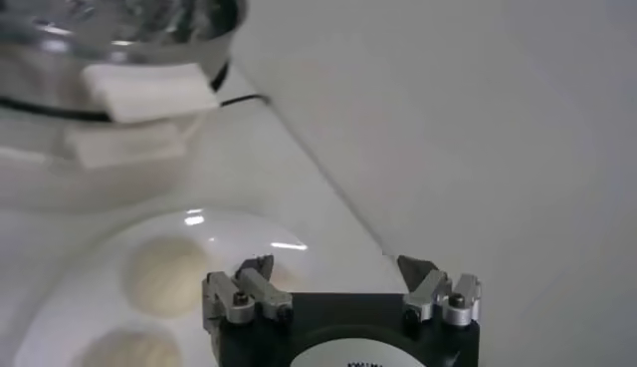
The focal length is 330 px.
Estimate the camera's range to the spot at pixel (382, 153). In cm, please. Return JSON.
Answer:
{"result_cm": 49.4}
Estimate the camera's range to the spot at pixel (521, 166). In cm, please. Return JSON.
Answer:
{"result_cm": 35.8}
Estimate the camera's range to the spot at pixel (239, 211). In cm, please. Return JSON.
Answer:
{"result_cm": 40.4}
